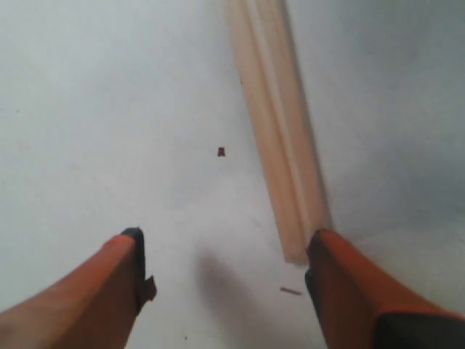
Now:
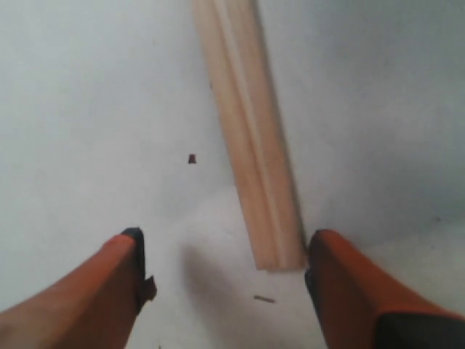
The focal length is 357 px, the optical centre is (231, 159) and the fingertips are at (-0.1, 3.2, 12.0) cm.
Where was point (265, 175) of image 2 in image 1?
[293, 165]
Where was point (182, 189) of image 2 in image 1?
[210, 182]
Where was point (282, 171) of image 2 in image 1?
[309, 161]
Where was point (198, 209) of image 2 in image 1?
[226, 201]
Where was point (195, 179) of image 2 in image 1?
[224, 172]
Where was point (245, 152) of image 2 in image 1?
[273, 143]
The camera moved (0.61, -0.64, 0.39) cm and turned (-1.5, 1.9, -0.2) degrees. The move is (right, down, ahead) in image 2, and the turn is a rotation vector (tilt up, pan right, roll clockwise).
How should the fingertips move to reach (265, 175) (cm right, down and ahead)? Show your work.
Same point in image 1: (293, 165)
Lens distortion: small
Without the rotation = (293, 165) rotated by (1.5, -1.9, 0.2) degrees = (281, 156)
Shift in y = 156 - 175 = -19 px
Pixels from centre = 156 - 159 = -3 px
Depth = (focal length * move down - pixels from centre * move ahead) / shift = (357 * (-0.64) - (-3) * 0.39) / (-19) = (-228.48 - (-1.17)) / (-19) = -227.31 / (-19) = 12.0 cm
Right of the camera = (x - centre x) * depth / focal length = (265 - 231) * 12.0 / 357 = 1.1 cm
Down from the camera = (y - centre y) * depth / focal length = (175 - 159) * 12.0 / 357 = 0.5 cm
From the fingertips = (right, down, depth) - fingertips = (1.1, 0.5, 12.0) - (-0.1, 3.2, 12.0) = (1.2, -2.7, 0.0) cm
Between the fingers? no
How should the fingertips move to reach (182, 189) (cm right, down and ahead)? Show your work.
Same point in image 1: (210, 182)
Lens distortion: small
Without the rotation = (210, 182) rotated by (1.5, -1.9, 0.2) degrees = (198, 173)
Shift in x = 198 - 182 = 16 px
Pixels from centre = 198 - 231 = -33 px
Depth = (focal length * move right - pixels from centre * move ahead) / shift = (357 * 0.61 - (-33) * 0.39) / 16 = (217.77 - (-12.87)) / 16 = 230.64 / 16 = 14.4 cm
Right of the camera = (x - centre x) * depth / focal length = (182 - 231) * 14.4 / 357 = -2.0 cm
Down from the camera = (y - centre y) * depth / focal length = (189 - 159) * 14.4 / 357 = 1.2 cm
From the fingertips = (right, down, depth) - fingertips = (-2.0, 1.2, 14.4) - (-0.1, 3.2, 12.0) = (-1.9, -2.0, 2.4) cm
Between the fingers? no
